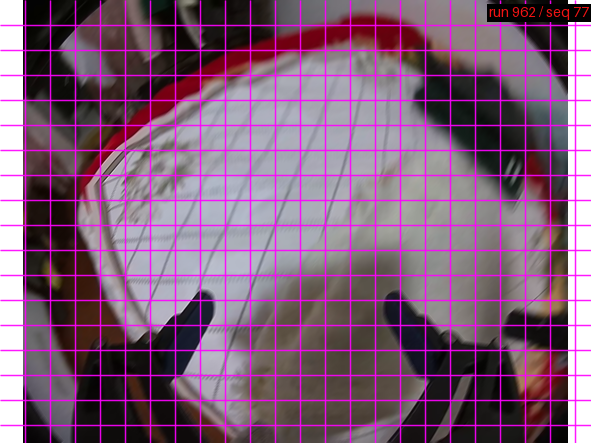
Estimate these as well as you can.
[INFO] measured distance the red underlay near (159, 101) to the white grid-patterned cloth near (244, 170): 12.6 in.
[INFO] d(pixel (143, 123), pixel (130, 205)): 8.3 in.
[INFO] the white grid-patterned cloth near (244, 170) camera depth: 10.9 in.
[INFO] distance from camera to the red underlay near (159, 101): 12.7 in.
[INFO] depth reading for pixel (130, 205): 9.9 in.
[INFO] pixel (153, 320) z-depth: 8.1 in.
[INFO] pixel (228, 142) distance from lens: 11.6 in.
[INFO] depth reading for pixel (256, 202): 10.3 in.
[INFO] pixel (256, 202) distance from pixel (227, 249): 2.8 in.
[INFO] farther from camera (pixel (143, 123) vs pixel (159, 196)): Pixel (143, 123).
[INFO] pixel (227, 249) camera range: 9.5 in.
